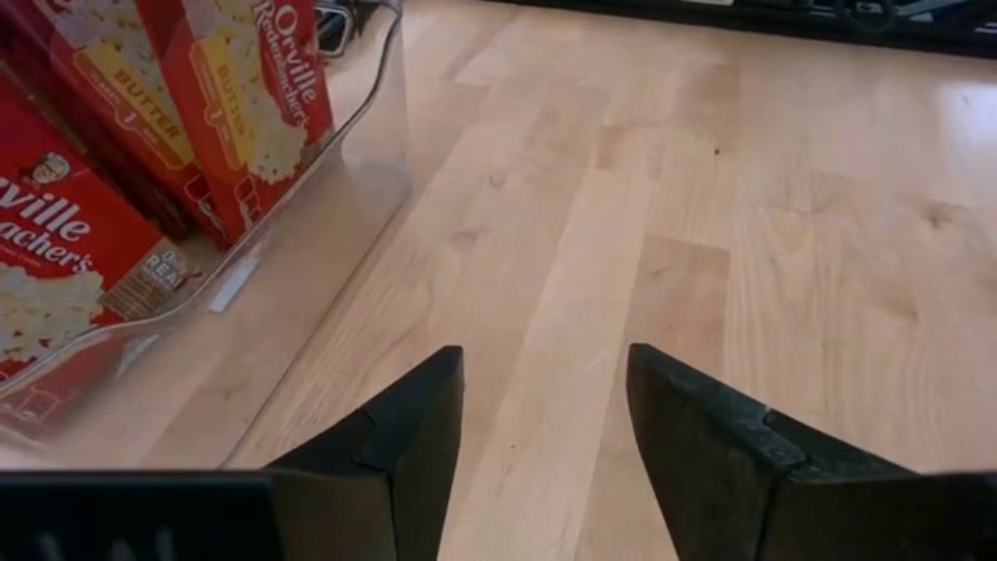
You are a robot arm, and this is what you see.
<question>Would the red Orville packet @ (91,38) need to move right or left in this photo to end up aligned with the gripper?</question>
<answer>right</answer>
<question>Seen in this image, does the gripper lie right or left of the popcorn bag @ (237,45)?</question>
<answer>right</answer>
<question>Would advancing the gripper 4.1 inches along its pointing direction leave the fingertips short of the point level with the popcorn bag @ (237,45)?</question>
<answer>yes</answer>
<question>Based on this camera view, which vertical direction (down or up) increases the gripper's clearance from the popcorn bag @ (237,45)?</question>
<answer>down</answer>
